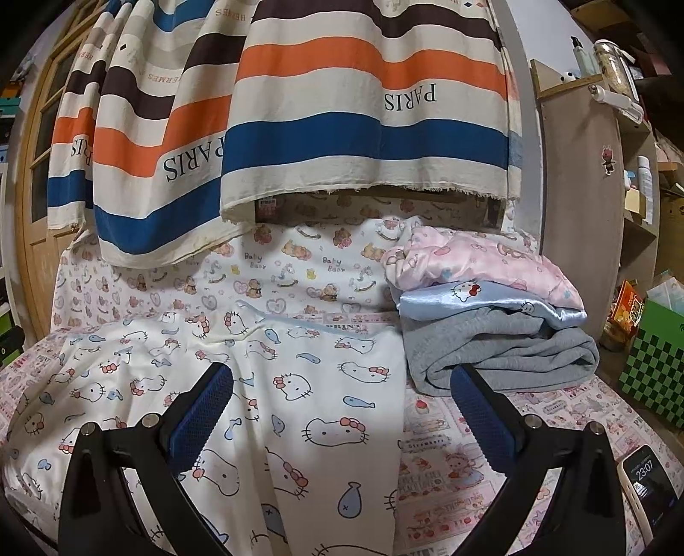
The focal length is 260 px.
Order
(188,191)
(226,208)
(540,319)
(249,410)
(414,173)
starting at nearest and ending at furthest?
(249,410) < (540,319) < (226,208) < (188,191) < (414,173)

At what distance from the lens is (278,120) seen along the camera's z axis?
11.88 inches

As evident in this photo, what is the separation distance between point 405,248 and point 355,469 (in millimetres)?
245

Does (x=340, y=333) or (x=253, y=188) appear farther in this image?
(x=340, y=333)

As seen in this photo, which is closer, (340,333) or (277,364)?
(277,364)

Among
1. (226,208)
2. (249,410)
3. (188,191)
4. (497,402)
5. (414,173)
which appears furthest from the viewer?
(414,173)

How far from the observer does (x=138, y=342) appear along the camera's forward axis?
0.299 meters

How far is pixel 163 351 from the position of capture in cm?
29.0

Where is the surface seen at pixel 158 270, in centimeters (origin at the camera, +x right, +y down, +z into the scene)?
(-35.1, -3.5, 41.3)

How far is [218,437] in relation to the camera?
0.177 m

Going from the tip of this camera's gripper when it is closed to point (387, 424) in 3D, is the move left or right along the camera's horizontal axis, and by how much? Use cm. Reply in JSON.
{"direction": "right", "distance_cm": 3.8}

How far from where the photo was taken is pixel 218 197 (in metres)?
0.379

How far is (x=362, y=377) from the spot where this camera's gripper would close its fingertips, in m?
0.158

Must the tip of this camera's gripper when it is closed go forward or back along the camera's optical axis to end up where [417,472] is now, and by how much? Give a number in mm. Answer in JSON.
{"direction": "forward", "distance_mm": 24}

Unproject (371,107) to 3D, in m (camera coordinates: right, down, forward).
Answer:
(0.043, -0.267, 0.320)

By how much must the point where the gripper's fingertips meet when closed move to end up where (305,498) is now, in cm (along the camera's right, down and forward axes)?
(-2.5, 10.2, 0.2)

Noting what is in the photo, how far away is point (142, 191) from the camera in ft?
1.031

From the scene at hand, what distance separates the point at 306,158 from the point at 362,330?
0.842 feet

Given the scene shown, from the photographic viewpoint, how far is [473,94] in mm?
294

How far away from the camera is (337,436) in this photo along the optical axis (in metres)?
0.191

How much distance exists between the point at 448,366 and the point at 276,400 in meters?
0.169

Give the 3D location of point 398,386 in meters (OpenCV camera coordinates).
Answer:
(0.058, 0.101, 0.255)

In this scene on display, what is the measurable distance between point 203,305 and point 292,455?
36.2cm

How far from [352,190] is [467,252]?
30.8cm

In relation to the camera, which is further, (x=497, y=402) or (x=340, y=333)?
(x=340, y=333)

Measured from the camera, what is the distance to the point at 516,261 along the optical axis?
0.850ft

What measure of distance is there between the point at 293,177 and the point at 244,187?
7.1cm
